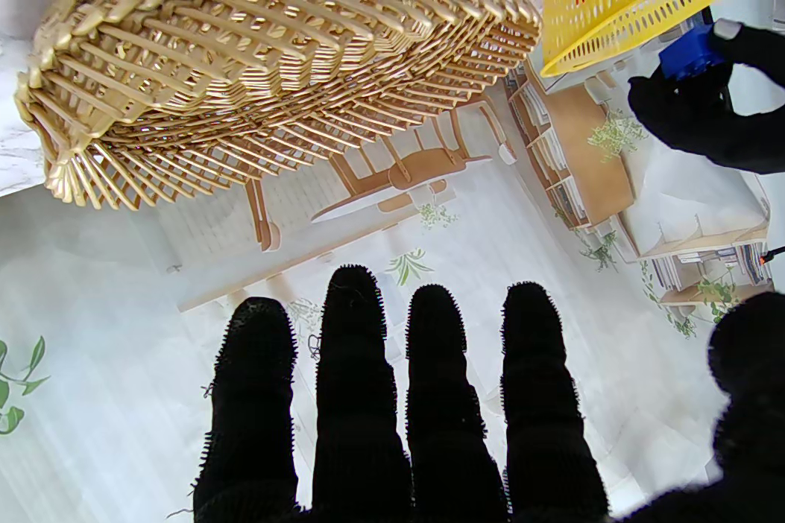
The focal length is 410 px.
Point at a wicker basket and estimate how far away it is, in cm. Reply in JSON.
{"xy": [148, 94], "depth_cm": 15.9}
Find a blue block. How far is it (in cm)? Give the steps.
Position in the image: (688, 56)
Opposite edges: (681, 36), (699, 74)
Size in pixels = √((699 − 681)² + (74 − 36)²) = 42 px
Real size ≈ 2.9 cm
Depth = focal length × real size ÷ size in pixels = 410 × 2.9 ÷ 42 = 28.3 cm
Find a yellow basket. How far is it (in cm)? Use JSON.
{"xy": [596, 28], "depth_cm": 31.8}
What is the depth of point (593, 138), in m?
1.061
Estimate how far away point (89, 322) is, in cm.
54.9
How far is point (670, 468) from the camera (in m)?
0.972
